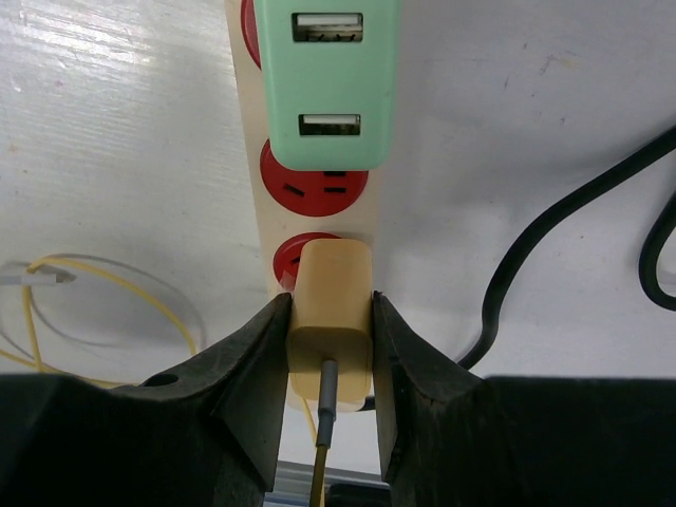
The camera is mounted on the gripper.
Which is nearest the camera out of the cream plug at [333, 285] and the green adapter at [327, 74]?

the green adapter

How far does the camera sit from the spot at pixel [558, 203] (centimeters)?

approximately 16.4 cm

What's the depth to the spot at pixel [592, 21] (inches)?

approximately 5.4 in

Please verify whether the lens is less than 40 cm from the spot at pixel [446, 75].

yes

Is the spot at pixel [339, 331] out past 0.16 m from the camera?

no

